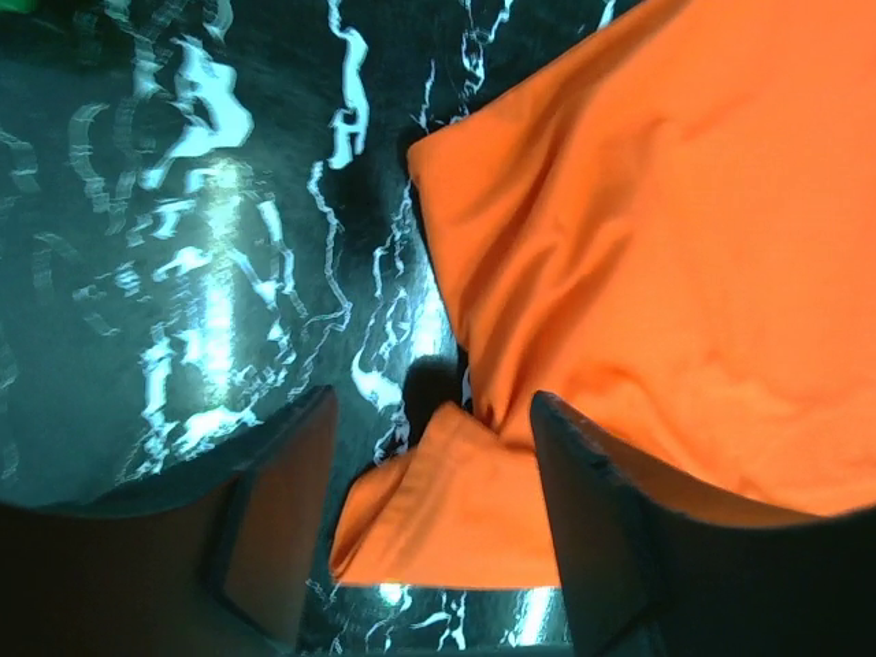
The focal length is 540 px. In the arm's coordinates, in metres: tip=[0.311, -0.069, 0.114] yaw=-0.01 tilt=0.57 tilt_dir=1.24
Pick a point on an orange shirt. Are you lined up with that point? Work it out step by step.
Orange shirt: pixel (652, 218)
Where the gripper would land: (390, 302)
Gap right in the picture ≈ 0.121 m
Gap up in the picture ≈ 0.039 m
Picture right, in the arm's axes = (cos(yaw), sin(yaw)) = (cos(-0.01), sin(-0.01)) = (1.000, -0.010)
Picture up, in the arm's axes = (-sin(yaw), cos(yaw)) = (0.010, 1.000)
Move = gap right × picture right + gap up × picture up = 0.121 × (1.000, -0.010) + 0.039 × (0.010, 1.000) = (0.121, 0.038) m
Target = tip + move = (0.311, -0.069) + (0.121, 0.038) = (0.432, -0.031) m
Length of the move = √(0.121² + 0.038²) = 0.127 m
Lined up (within 0.02 m)? 0.127 ≥ 0.02, so no
